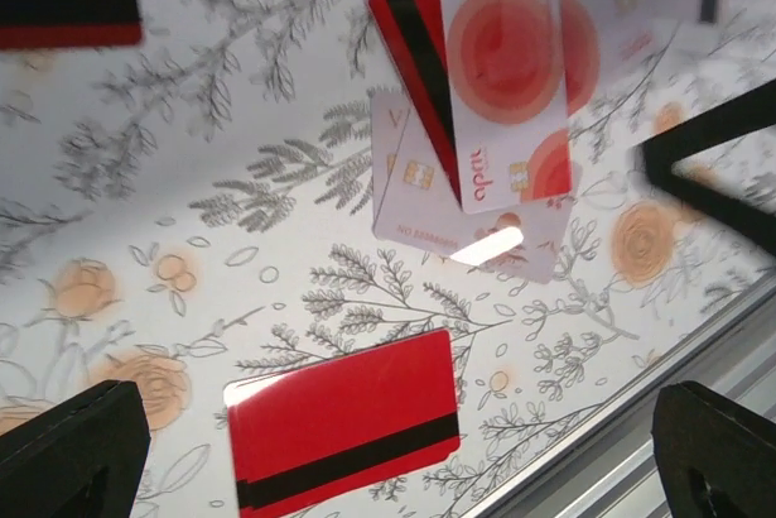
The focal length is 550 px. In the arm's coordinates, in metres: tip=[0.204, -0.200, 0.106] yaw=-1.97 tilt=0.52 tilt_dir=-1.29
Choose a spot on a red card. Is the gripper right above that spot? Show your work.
Red card: at (346, 422)
Where the gripper would land: (278, 282)
Gap right in the image ≈ 0.023 m
Gap up in the image ≈ -0.058 m
Image right, in the arm's axes = (cos(yaw), sin(yaw)) = (cos(-1.97), sin(-1.97)) = (-0.389, -0.921)
Image up, in the arm's axes = (-sin(yaw), cos(yaw)) = (0.921, -0.389)
Move = gap right × image right + gap up × image up = 0.023 × (-0.389, -0.921) + (-0.058) × (0.921, -0.389) = (-0.062, 0.001) m
New position = tip + move = (0.204, -0.200) + (-0.062, 0.001) = (0.142, -0.199) m
Distance to move = √((-0.062)² + 0.001²) = 0.062 m
Lined up (within 0.02 m)? 0.062 ≥ 0.02, so no
